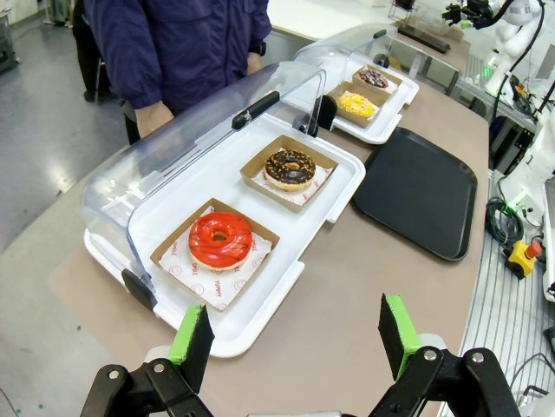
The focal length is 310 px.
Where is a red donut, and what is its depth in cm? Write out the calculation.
Position in the image: (220, 236)
Opposite edges: (188, 241), (251, 241)
Size in pixels = 251 − 188 = 63 px
Physical size ≈ 9.3 cm
Distance = focal length × physical size ÷ size in pixels = 310 × 9.3 ÷ 63 = 45.8 cm
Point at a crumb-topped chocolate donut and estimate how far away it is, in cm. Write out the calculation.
Position in the image: (290, 169)
Opposite edges: (264, 170), (315, 170)
Size in pixels = 315 − 264 = 51 px
Physical size ≈ 9.3 cm
Distance = focal length × physical size ÷ size in pixels = 310 × 9.3 ÷ 51 = 56.5 cm
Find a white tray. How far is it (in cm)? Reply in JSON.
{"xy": [238, 326], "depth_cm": 40.6}
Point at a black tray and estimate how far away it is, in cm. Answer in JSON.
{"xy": [417, 188], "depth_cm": 63.0}
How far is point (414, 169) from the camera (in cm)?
67.0
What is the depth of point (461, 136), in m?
0.82
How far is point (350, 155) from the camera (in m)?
0.62
